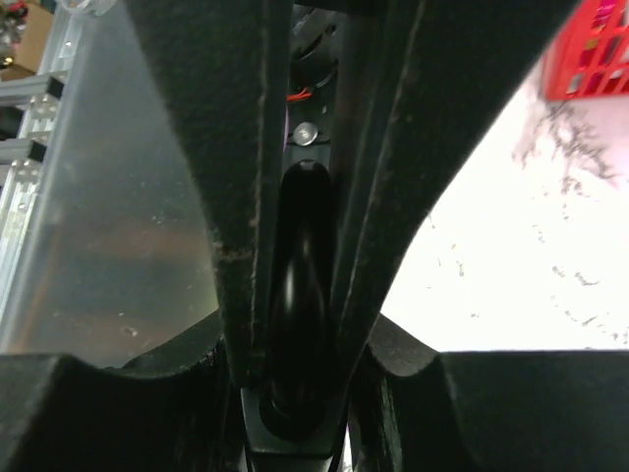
Question: Along the viewing direction, how far away is the surface at x=98, y=318 (inches)? Tell me briefly.
Answer: I'd say 20.2 inches.

Question: Is the surface at x=89, y=64 farther from the camera than the surface at x=516, y=347, or is it the other way around? Tell me briefly.
Answer: That's the surface at x=89, y=64.

Question: Quick one: depth of the surface at x=515, y=133 (inches)? Tell me briefly.
Answer: I'd estimate 15.5 inches.

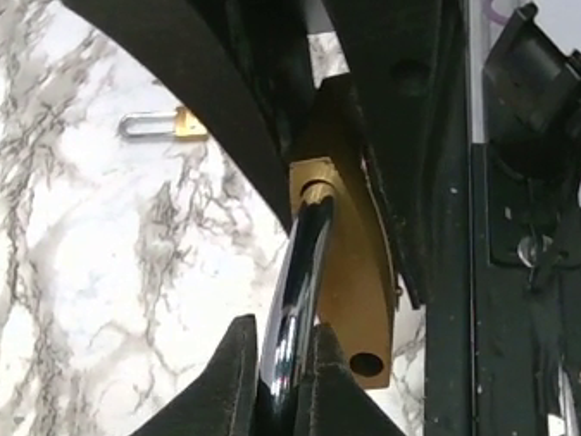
Question: Along the viewing direction, how far away is the surface at x=404, y=383 (inches)? Tell me briefly.
Answer: I'd say 18.2 inches.

Question: Is the surface at x=440, y=402 farther from the camera than the surface at x=316, y=343, or is it the other way around? Tell me briefly.
Answer: That's the surface at x=440, y=402.

Question: Quick one: depth of the surface at x=333, y=152 (inches)? Tell me briefly.
Answer: I'd estimate 5.9 inches.

